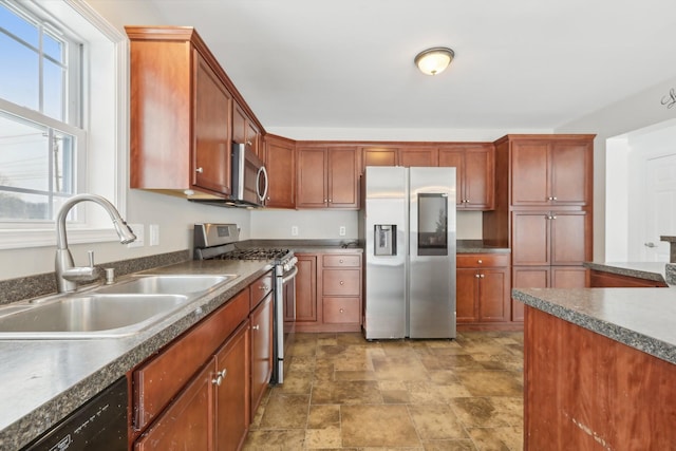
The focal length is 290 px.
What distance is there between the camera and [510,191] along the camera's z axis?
10.7 feet

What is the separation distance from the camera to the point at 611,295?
3.44 feet

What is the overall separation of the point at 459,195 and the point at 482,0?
216 cm

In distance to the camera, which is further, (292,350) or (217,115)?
(292,350)

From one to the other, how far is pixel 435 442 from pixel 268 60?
2.83 meters

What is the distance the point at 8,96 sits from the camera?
109 centimetres

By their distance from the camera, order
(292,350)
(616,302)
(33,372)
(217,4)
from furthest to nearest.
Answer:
(292,350), (217,4), (616,302), (33,372)

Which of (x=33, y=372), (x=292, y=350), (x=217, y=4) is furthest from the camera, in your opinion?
(x=292, y=350)

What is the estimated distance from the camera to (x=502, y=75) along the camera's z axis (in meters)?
2.54

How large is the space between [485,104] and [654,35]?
4.07 feet

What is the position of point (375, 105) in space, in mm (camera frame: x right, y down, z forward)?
(399, -1281, 3090)

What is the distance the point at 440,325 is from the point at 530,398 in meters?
1.99

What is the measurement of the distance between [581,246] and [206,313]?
154 inches

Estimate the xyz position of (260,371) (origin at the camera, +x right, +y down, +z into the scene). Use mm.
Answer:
(-467, 877, 1747)

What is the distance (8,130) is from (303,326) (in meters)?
2.68

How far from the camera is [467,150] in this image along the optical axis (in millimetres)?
3549

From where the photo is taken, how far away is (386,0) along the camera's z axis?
172cm

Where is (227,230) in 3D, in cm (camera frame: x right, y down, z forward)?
(-97, 5, 256)

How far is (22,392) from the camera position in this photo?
463 mm

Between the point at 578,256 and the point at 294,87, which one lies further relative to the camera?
the point at 578,256

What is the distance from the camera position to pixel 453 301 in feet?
9.92

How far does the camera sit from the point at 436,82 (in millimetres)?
2646

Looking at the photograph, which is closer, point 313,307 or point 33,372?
point 33,372
